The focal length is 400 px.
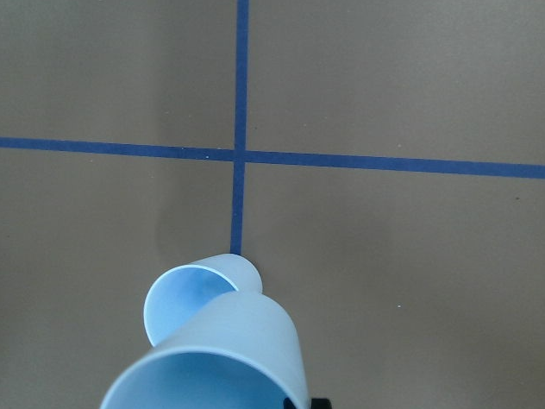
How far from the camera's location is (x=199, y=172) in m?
0.344

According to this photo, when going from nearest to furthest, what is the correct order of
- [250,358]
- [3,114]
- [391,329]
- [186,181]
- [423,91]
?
[250,358] → [423,91] → [391,329] → [186,181] → [3,114]

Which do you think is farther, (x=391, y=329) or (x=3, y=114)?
(x=3, y=114)

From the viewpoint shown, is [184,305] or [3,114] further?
[3,114]

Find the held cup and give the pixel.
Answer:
(220,361)

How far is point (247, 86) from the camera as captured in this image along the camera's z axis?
328mm

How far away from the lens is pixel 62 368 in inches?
15.38

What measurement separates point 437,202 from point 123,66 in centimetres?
28.7

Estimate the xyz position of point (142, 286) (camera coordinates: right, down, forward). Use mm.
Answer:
(-119, 75, 365)

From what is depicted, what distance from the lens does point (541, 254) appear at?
29.7 centimetres

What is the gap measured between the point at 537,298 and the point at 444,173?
11.8 cm

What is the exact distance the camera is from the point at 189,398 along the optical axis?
0.178m

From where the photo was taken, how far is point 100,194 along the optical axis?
36.4 cm

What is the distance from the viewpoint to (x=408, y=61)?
30.2 cm

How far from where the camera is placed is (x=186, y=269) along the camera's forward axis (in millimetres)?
287

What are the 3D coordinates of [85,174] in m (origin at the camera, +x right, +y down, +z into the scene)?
(-0.172, -0.027, 0.365)

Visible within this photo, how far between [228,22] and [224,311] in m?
0.251

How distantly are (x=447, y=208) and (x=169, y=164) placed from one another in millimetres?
232
